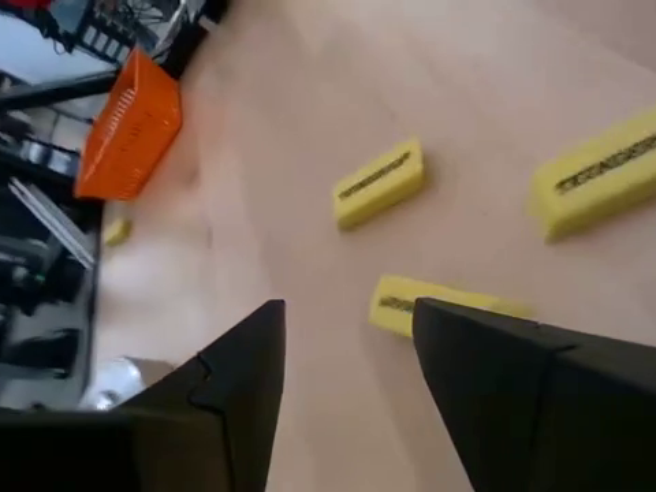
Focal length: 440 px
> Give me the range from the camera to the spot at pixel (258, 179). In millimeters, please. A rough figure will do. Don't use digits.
three hundred five millimetres
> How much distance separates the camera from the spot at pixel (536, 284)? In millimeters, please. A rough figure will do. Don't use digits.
one hundred forty-seven millimetres
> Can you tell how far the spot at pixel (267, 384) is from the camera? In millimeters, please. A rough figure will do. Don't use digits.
eighty-four millimetres
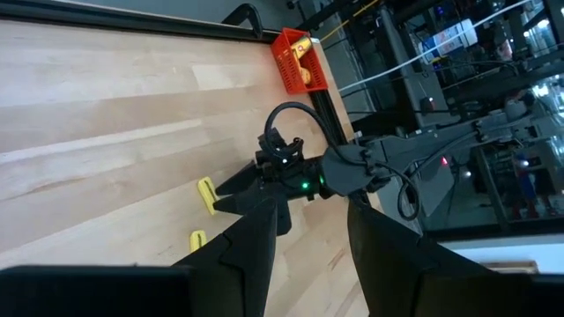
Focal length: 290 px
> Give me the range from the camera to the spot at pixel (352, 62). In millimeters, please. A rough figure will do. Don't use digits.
three thousand forty-three millimetres
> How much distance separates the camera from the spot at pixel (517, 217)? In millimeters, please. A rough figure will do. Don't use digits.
three thousand one hundred ninety-six millimetres
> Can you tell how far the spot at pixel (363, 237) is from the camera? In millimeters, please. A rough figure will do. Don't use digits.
eighty-eight millimetres
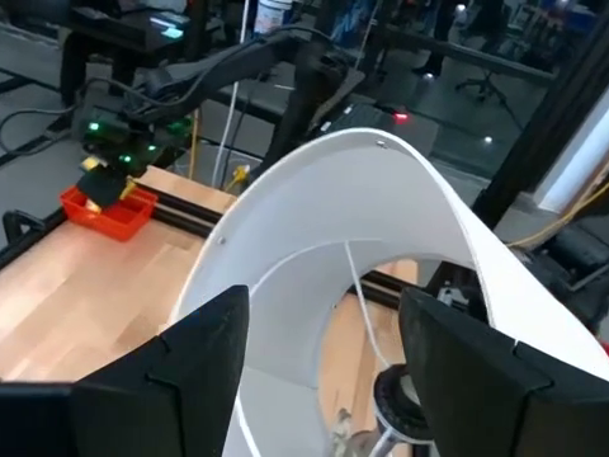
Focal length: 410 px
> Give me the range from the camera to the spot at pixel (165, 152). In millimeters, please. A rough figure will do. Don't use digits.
six hundred nine millimetres
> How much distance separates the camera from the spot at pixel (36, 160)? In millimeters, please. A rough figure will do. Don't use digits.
two thousand two hundred sixty-two millimetres
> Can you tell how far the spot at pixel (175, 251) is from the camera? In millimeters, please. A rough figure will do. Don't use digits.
eight hundred two millimetres
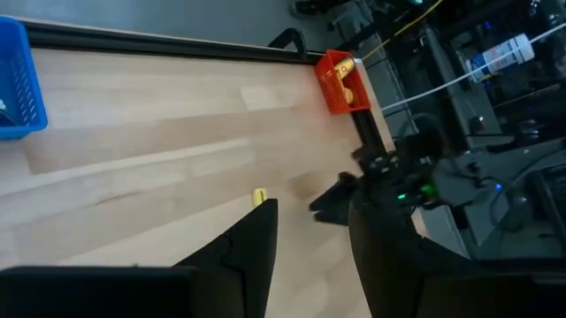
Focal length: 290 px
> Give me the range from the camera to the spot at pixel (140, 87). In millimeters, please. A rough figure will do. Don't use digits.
three hundred ninety-five millimetres
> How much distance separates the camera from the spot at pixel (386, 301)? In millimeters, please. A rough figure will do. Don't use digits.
seventy-four millimetres
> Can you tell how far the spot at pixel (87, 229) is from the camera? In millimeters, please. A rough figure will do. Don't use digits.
three hundred thirteen millimetres
